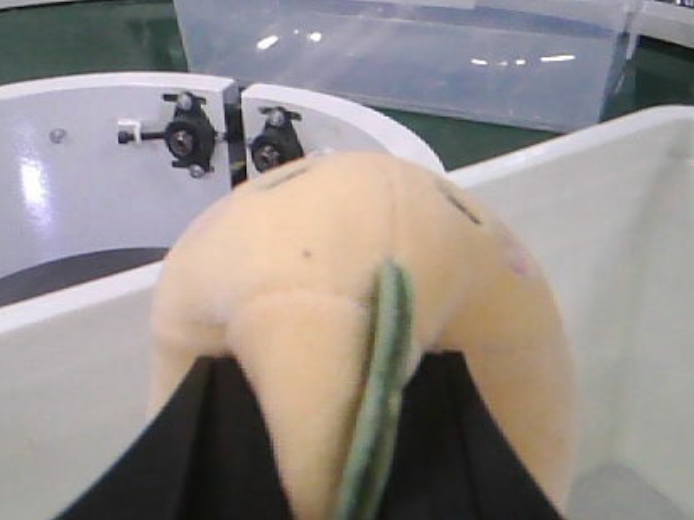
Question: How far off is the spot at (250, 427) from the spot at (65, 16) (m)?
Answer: 1.425 metres

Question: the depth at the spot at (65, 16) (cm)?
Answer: 137.5 centimetres

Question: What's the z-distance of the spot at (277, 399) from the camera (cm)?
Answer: 9.9 centimetres

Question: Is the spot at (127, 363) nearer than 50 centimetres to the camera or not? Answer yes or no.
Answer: Yes

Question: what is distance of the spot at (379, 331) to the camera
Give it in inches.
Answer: 4.1 inches

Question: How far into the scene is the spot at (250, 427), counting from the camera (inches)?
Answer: 3.9 inches

